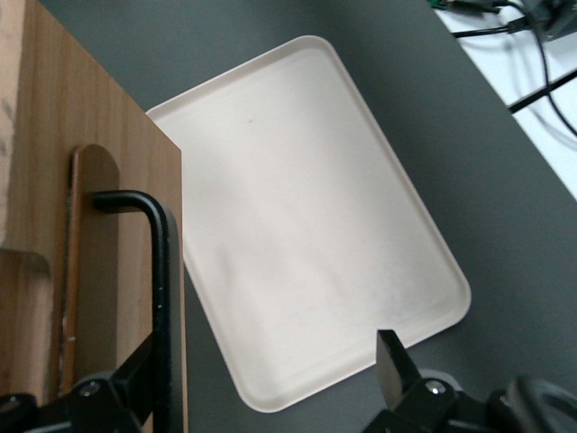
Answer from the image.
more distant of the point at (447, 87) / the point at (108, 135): The point at (447, 87)
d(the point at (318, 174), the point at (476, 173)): 18.1 centimeters
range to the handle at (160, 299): 12.8 centimeters
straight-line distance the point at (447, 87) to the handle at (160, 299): 42.0 centimeters
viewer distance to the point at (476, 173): 39.7 centimeters
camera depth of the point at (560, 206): 38.4 centimeters
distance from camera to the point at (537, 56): 42.6 centimeters
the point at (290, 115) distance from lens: 42.5 centimeters
